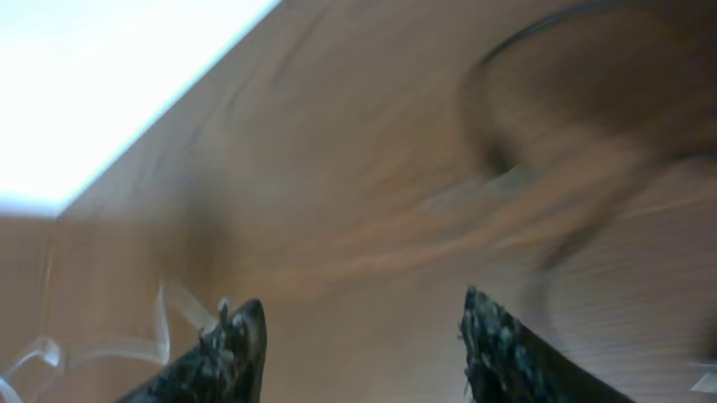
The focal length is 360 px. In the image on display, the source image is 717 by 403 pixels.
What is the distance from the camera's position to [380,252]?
30.0cm

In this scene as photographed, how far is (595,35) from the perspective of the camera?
0.733 ft

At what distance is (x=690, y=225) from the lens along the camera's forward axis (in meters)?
0.185

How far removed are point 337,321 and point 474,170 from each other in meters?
0.173

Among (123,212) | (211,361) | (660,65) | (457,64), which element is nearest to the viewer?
(211,361)

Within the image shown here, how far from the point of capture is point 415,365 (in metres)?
0.268

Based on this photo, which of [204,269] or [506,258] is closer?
[506,258]

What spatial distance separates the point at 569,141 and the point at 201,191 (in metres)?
0.436

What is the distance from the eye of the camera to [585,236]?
0.212 metres

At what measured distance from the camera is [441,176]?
0.275 m

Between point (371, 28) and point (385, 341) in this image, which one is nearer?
point (385, 341)

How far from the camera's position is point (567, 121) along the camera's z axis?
22.7 cm

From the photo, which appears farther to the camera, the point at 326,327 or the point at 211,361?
the point at 326,327

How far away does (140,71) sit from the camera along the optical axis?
52.4 centimetres

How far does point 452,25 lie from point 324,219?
199 millimetres

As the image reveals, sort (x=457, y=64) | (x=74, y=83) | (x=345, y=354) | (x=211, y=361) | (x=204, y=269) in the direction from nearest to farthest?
1. (x=211, y=361)
2. (x=457, y=64)
3. (x=345, y=354)
4. (x=204, y=269)
5. (x=74, y=83)

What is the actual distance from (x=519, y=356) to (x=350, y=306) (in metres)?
0.259

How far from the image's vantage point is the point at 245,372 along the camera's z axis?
3.23 inches

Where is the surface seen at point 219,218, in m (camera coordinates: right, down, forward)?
(-0.171, 0.024, 0.456)

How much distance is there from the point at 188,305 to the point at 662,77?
519 mm

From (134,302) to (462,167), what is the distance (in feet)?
1.849

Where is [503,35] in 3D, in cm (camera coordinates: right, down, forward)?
(10.7, -11.9, 26.0)

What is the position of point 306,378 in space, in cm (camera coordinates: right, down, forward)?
(-4.5, 16.4, 33.2)
